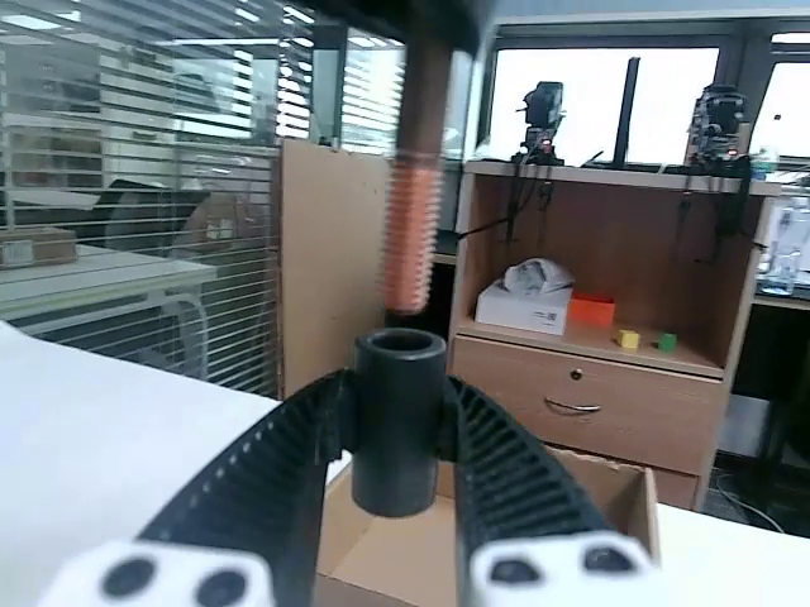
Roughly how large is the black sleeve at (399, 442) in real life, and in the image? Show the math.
Real size ≈ 4.5 cm
Edge pixels: (397, 518), (403, 328)
Size in pixels = √((403 − 397)² + (518 − 328)²) = 190 px
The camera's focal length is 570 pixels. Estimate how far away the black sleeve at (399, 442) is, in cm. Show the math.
Distance from the camera = focal length × real size / size in pixels = 570 × 4.5 / 190 = 13.5 cm
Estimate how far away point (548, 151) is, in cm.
133.5
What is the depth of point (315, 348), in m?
1.468
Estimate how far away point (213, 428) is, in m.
0.451
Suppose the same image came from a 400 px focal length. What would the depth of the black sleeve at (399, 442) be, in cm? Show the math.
Distance from the camera = focal length × real size / size in pixels = 400 × 4.5 / 190 = 9.5 cm
